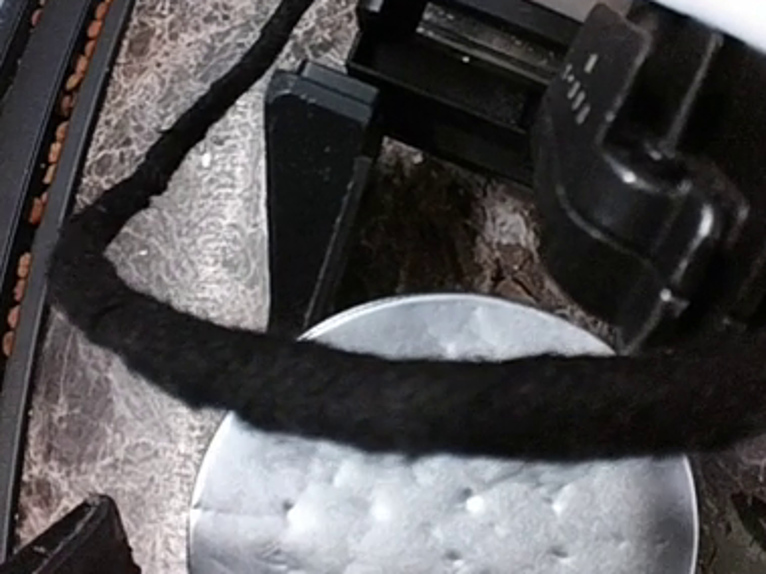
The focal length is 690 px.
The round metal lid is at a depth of 4 inches.
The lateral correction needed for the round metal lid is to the left.
